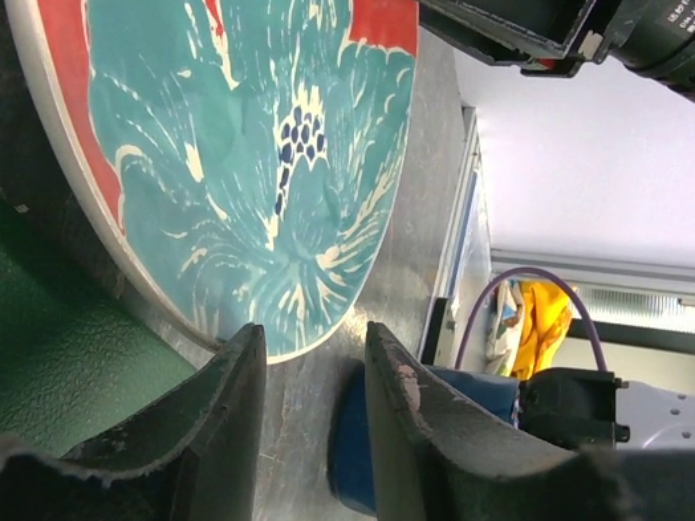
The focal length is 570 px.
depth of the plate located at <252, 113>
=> 18.1 cm from the camera.
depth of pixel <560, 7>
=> 21.6 cm from the camera.
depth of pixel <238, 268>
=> 17.1 cm from the camera.
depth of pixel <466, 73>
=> 54.4 cm from the camera.
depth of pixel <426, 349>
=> 48.3 cm from the camera.
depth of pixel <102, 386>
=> 13.7 cm from the camera.
